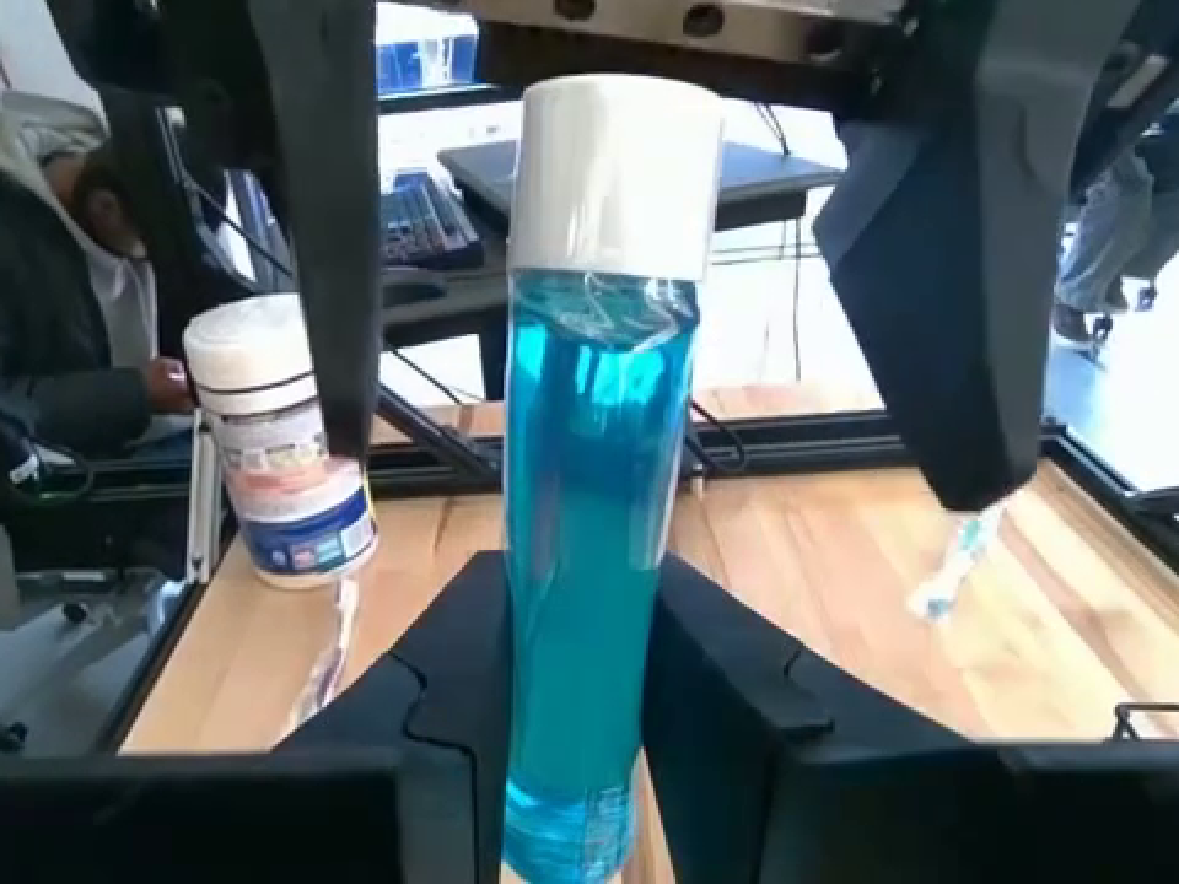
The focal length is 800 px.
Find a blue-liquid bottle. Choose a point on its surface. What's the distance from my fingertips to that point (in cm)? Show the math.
Where the fingertips would meet: at (579, 575), depth ≈ 10.9 cm
Blue-liquid bottle: at (600, 443), depth ≈ 8.5 cm
Ahead = object depth - fingertip depth = 8.5 - 10.9 = -2.4 cm
Right of the fingertips ≈ 0.0 cm
Down from the fingertips ≈ -1.8 cm
Total distance = √(ahead² + right² + down²) = √((-2.4)² + 0.0² + (-1.8)²) = 3.0 cm
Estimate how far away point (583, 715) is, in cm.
9.0
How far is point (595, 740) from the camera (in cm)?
9.1
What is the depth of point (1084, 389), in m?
2.51
